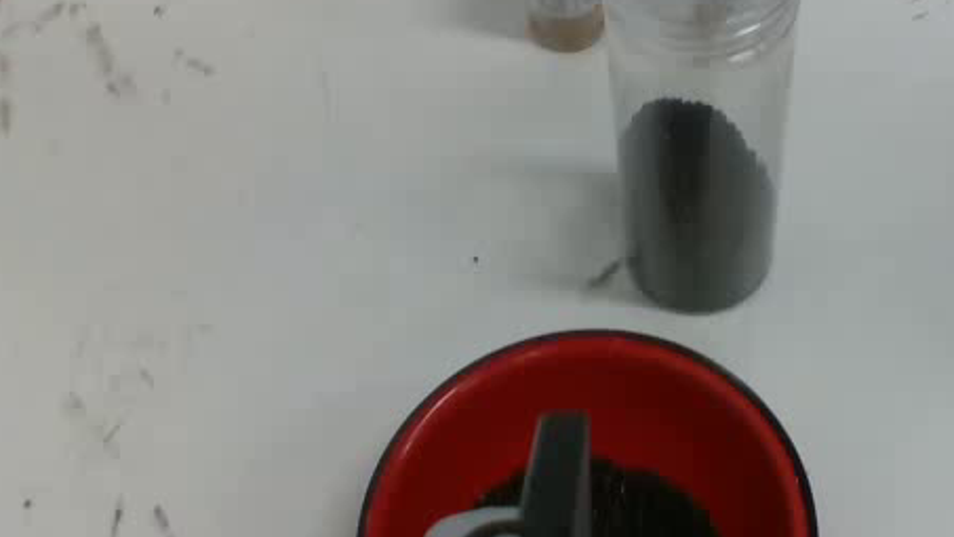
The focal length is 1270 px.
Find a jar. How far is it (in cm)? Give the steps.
Pixel: (698, 64)
Edge pixels: (614, 102), (789, 91)
Apparent size = √((789 − 614)² + (102 − 91)²) = 175 px
Real size ≈ 6.0 cm
Distance = focal length × real size / apparent size = 1270 × 6.0 / 175 = 43.5 cm
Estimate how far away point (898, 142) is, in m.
0.581
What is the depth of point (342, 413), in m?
0.523
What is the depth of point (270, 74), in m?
0.612
